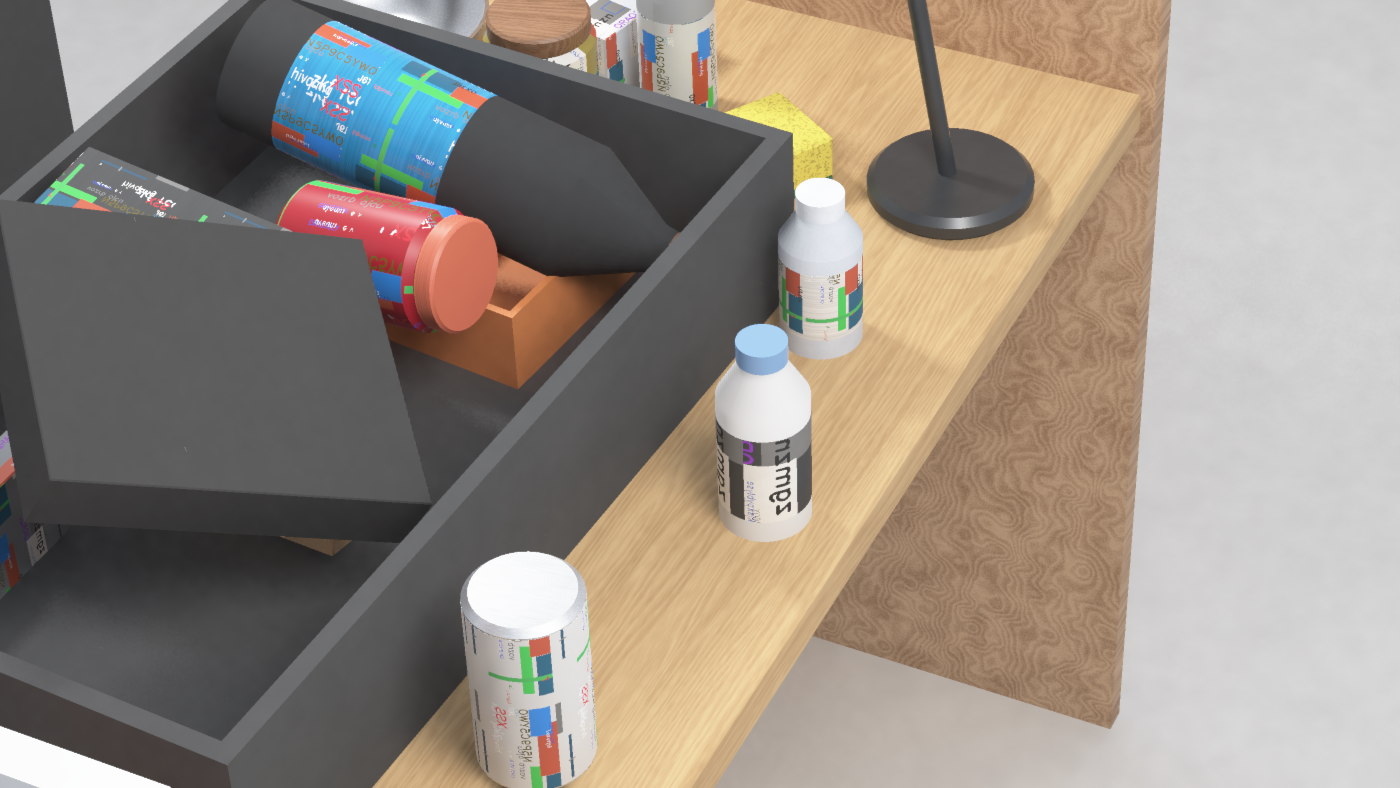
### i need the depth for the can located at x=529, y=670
About 1.71 m from the camera.

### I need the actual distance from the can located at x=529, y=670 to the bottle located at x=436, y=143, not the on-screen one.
Looks like 0.42 m.

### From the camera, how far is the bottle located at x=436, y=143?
I'd say 2.00 m.

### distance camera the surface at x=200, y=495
Depth: 1.75 m.

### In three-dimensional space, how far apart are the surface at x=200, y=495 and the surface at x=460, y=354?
Around 0.32 m, point to point.

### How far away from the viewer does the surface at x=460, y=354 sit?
Somewhere near 2.04 m.

